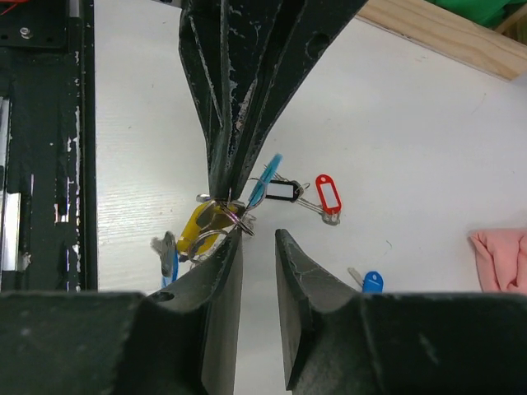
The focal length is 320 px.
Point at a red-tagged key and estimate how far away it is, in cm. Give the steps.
Location: (332, 206)
Edges: (324, 174), (335, 224)
Size in the image = √((335 − 324)² + (224 − 174)²) = 51 px
Physical size ≈ 5.9 cm
Depth = focal length × physical size ÷ size in the image = 320 × 5.9 ÷ 51 = 37.0 cm
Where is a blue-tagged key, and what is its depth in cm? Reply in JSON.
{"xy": [374, 283], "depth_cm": 34.3}
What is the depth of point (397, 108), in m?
0.44
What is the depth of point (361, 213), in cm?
37.1
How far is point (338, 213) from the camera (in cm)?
36.0
